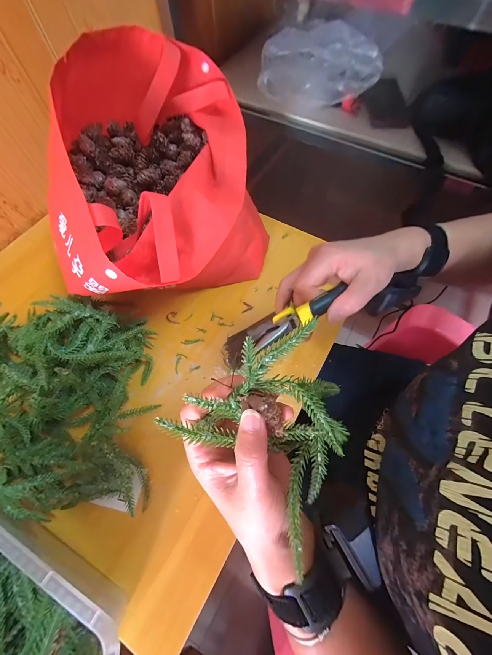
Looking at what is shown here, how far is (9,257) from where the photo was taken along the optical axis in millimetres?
498

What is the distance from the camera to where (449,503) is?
0.169 metres

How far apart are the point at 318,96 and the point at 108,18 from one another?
410 millimetres

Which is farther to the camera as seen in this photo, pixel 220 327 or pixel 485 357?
pixel 220 327

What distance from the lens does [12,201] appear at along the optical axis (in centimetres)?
47.3

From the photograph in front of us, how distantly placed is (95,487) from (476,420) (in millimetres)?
383

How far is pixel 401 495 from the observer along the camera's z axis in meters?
0.196

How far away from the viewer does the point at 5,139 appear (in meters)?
0.427

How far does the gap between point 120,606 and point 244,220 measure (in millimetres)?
490

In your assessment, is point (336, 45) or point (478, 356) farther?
point (336, 45)

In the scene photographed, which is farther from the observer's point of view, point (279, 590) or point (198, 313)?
point (198, 313)

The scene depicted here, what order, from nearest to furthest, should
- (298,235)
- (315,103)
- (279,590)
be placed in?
(279,590) → (298,235) → (315,103)

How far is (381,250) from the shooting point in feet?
0.776

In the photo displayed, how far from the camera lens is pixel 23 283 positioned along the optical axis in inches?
20.35

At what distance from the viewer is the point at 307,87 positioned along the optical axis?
55.1 cm

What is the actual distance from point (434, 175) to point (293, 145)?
30.0 cm

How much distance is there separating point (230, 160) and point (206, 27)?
0.584 m

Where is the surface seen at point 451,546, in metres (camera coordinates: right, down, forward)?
(0.123, 0.132, 0.158)

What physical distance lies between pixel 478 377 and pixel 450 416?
0.036 m

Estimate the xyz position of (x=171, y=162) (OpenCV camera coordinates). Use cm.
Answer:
(-12.7, -28.2, 44.9)

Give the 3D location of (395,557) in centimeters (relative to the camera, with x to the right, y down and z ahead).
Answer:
(10.1, 15.6, 17.9)

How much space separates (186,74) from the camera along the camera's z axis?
415 millimetres

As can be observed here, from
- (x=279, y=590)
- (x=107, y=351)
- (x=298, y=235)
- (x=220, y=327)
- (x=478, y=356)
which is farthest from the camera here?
(x=298, y=235)
